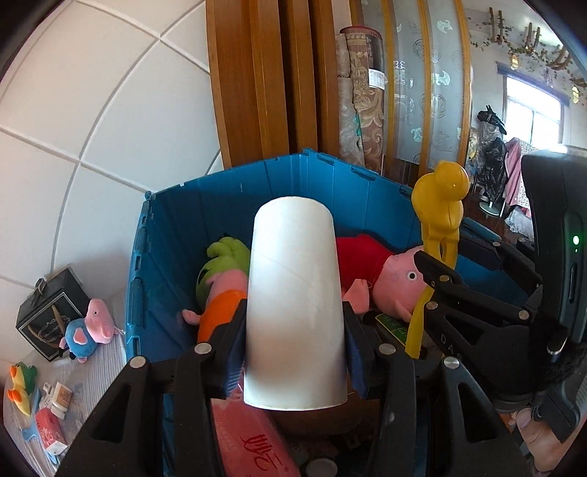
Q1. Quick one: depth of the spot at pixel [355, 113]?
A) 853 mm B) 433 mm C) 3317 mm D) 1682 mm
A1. A

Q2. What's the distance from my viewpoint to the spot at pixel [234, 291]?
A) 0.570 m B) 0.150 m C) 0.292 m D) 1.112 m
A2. C

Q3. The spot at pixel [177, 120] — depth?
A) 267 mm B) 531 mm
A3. B

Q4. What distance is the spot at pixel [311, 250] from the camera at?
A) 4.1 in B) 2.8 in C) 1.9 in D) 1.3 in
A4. A

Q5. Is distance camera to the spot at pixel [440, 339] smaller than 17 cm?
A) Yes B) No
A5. A

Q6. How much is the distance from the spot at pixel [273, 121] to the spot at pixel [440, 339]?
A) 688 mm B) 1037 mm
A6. A

